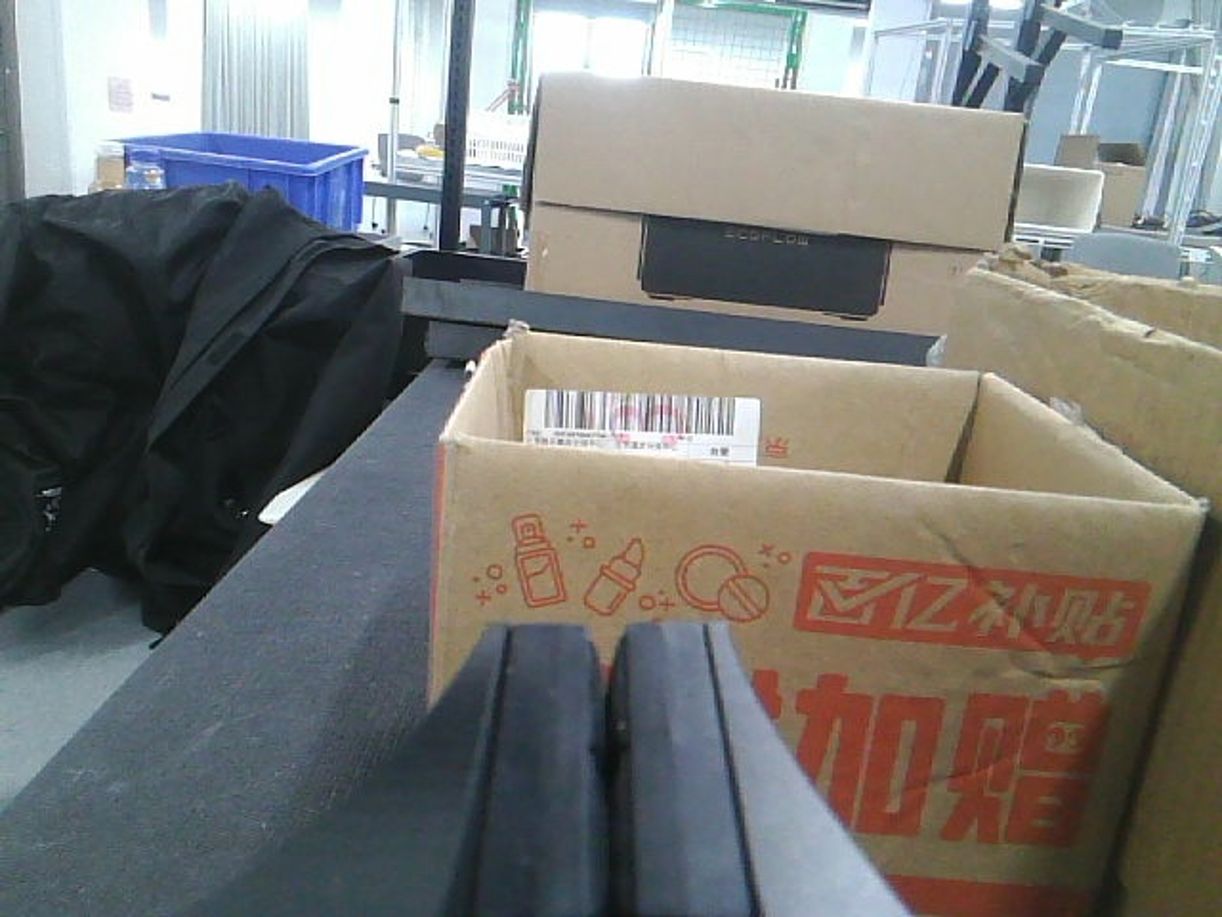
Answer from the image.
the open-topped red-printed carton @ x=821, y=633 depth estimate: 0.247 m
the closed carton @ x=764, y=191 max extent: 0.459 m
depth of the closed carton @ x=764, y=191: 0.894 m
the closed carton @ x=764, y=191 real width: 0.209 m
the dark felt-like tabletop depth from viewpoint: 0.421 m
